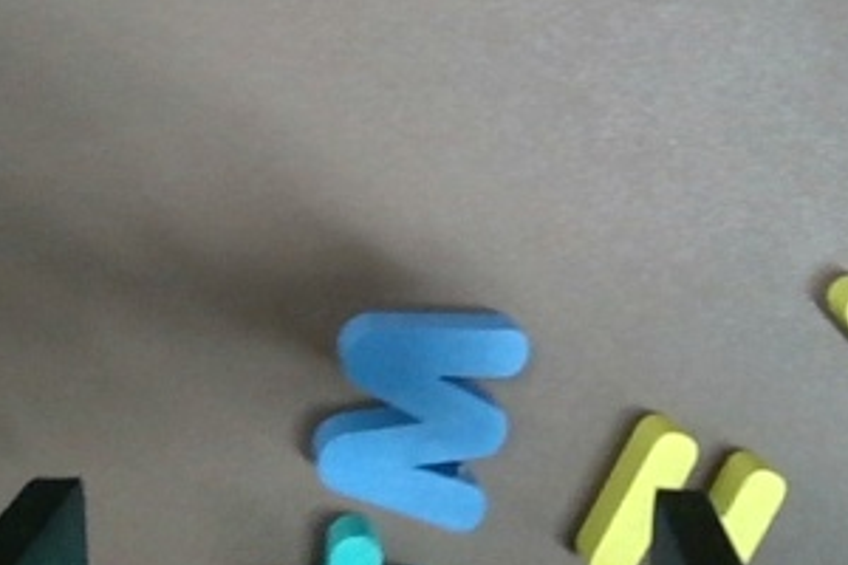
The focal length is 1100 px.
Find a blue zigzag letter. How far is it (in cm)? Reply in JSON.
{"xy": [425, 416], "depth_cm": 18.9}
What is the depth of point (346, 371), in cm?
19.1
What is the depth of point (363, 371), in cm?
18.6
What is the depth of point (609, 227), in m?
0.195
